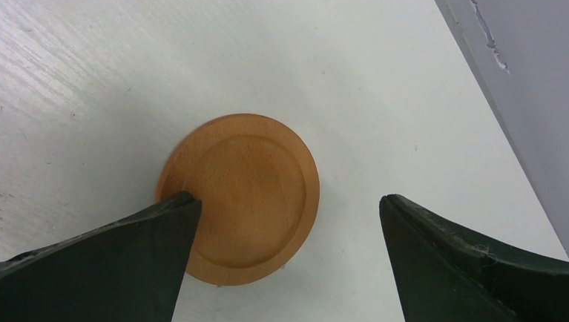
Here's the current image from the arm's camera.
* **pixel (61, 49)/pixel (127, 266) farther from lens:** Pixel (61, 49)
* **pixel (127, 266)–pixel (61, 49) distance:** 9.4 cm
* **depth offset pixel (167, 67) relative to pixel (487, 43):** -12.3 cm
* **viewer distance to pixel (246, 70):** 16.4 cm
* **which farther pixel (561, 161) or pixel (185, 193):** Pixel (561, 161)
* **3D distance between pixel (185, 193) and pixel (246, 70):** 6.9 cm
